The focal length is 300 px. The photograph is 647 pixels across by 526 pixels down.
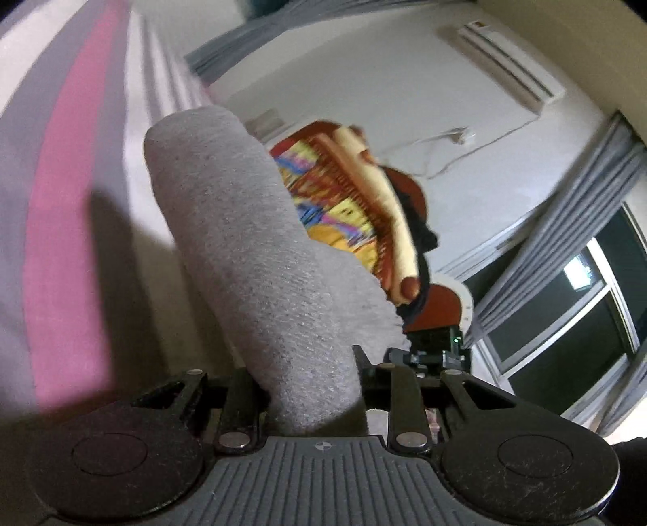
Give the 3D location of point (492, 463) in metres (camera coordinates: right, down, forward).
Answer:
(0.035, 0.038, 0.048)

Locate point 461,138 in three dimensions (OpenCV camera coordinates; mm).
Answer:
(697, -754, 1287)

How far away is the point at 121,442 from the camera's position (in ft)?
0.163

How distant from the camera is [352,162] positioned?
851 mm

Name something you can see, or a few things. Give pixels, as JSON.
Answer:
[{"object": "grey pants", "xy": [259, 259]}]

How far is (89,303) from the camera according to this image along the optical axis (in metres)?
0.118

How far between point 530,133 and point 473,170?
51.0 centimetres

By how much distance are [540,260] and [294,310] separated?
4.638 feet

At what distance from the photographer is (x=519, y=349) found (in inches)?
46.81

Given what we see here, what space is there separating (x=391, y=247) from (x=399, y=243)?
0.025 metres

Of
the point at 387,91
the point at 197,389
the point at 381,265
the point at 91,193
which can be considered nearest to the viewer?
the point at 197,389

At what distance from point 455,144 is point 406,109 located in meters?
0.337

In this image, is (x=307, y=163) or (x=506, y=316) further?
(x=506, y=316)

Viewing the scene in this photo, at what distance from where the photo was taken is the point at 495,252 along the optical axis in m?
1.257

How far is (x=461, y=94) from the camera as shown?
133.8 centimetres

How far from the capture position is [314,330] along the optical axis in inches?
3.61

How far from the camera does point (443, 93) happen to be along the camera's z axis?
1.364 metres
